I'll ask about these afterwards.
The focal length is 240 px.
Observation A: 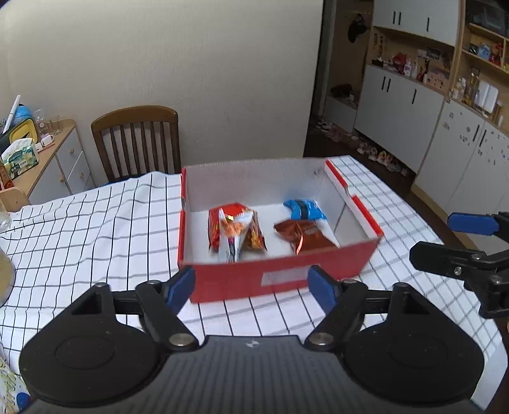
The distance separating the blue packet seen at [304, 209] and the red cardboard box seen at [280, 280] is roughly 16.4 cm.
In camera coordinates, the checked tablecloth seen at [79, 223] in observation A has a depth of 42.5 cm.
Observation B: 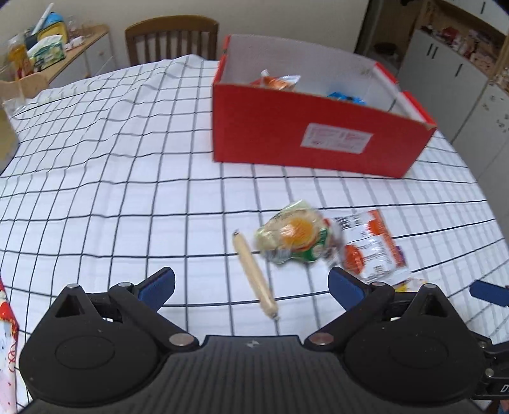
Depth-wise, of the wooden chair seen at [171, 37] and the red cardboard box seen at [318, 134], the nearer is the red cardboard box.
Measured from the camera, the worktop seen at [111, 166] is 26.5 cm away.
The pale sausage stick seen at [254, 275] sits 20.5 cm from the camera.
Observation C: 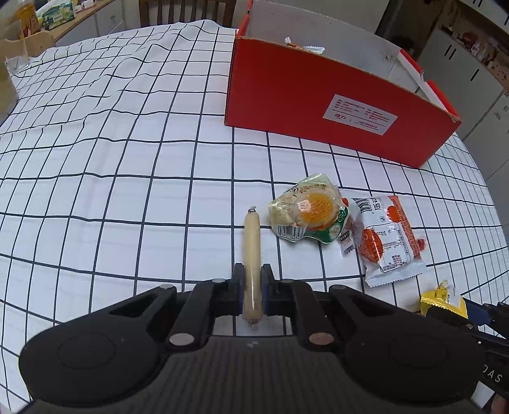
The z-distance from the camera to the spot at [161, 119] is 24.4 cm.
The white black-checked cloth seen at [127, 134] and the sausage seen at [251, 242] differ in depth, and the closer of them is the sausage.
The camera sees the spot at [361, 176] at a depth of 25.0 cm.
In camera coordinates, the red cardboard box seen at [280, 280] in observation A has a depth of 31.4 cm.
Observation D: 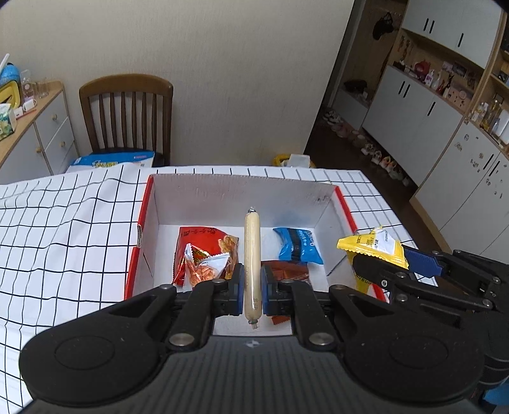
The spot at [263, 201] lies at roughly 36.0 cm from the camera.
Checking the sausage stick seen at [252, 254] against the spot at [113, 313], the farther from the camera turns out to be the sausage stick seen at [252, 254].
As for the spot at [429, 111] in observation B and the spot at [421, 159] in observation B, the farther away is the spot at [429, 111] in observation B.
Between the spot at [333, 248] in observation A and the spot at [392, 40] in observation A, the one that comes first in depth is the spot at [333, 248] in observation A.
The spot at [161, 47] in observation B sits 87.3 cm from the camera.
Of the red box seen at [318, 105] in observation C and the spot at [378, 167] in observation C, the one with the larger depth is the spot at [378, 167] in observation C.
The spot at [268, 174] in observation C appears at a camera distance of 22.9 cm.
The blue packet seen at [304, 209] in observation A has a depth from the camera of 43.2 cm.
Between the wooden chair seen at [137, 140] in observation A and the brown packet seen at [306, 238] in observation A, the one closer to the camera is the brown packet.
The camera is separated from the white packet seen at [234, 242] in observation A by 33.1 cm.
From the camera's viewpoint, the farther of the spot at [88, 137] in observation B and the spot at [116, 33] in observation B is the spot at [116, 33] in observation B.
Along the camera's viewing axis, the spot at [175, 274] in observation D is 29.3 cm out.
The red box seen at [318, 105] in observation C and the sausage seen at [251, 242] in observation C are 15.1 cm apart.
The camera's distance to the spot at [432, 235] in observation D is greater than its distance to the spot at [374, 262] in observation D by 147.1 cm.
